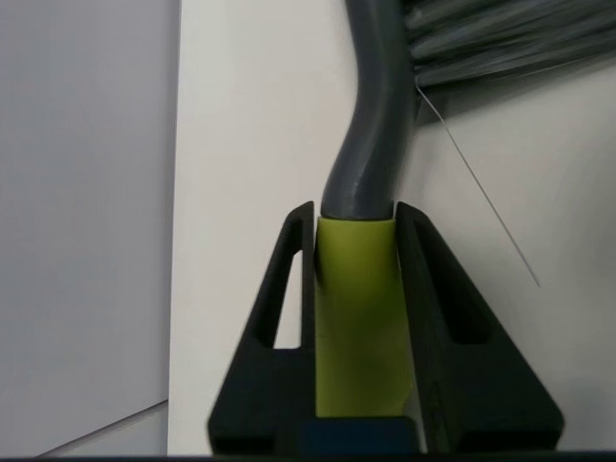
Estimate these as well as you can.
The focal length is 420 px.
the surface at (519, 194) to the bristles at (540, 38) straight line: 4.1 cm.
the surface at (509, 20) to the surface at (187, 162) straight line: 14.8 cm.
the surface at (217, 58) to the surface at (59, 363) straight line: 15.4 cm.
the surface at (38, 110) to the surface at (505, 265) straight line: 19.2 cm.
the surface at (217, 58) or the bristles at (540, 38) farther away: The surface at (217, 58).
